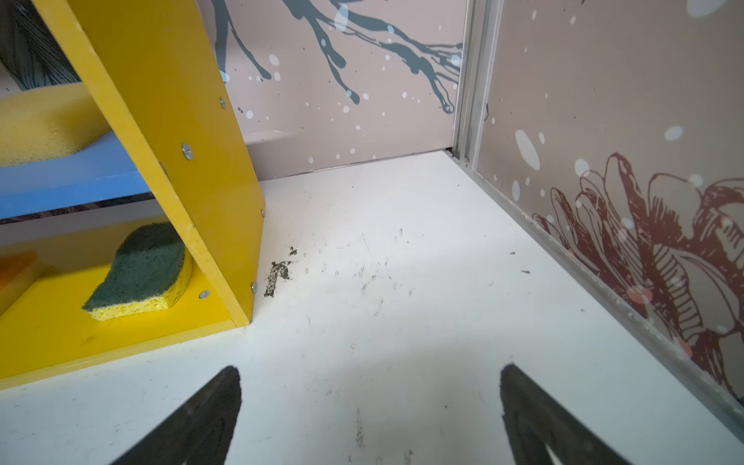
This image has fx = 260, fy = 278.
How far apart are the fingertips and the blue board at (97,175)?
17.4 cm
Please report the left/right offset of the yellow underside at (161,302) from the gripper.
left 18.4 cm
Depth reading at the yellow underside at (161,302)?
23.2 cm
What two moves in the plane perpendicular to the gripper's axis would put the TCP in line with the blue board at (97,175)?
left 14.7 cm, then up 4.8 cm
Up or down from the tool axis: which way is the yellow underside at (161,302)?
down
